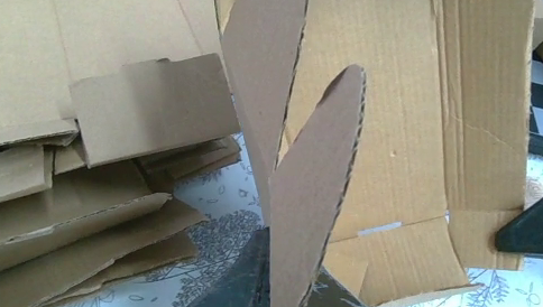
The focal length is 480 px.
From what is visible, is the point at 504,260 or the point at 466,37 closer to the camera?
the point at 466,37

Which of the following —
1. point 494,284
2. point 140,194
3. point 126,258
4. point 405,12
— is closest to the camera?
point 405,12

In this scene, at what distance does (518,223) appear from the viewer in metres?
0.285

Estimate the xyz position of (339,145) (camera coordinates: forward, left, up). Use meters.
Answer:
(0.088, -0.012, 0.001)

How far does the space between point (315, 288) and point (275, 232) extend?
0.014m

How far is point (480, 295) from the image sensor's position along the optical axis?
35.2 centimetres

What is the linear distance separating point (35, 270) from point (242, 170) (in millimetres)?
161

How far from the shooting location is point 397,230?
0.984 ft

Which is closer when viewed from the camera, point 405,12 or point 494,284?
point 405,12

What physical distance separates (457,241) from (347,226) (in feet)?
0.238

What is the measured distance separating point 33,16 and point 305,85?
0.749 feet

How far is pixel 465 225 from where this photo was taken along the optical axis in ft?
0.980

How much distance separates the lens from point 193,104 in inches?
11.13

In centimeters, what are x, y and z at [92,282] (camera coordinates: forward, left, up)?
(26.5, 9.8, -7.2)

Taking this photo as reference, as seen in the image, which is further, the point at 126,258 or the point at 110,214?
the point at 126,258

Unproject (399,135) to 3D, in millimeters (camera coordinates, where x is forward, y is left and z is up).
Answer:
(273, -73, 10)

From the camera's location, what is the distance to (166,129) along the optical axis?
0.907 ft

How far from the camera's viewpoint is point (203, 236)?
337 millimetres

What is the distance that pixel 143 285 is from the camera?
30.9 cm

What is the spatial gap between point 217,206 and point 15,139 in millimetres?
142

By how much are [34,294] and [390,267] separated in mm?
200

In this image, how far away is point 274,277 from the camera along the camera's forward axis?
0.090 meters

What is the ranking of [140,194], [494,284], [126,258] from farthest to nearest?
[494,284] > [140,194] > [126,258]
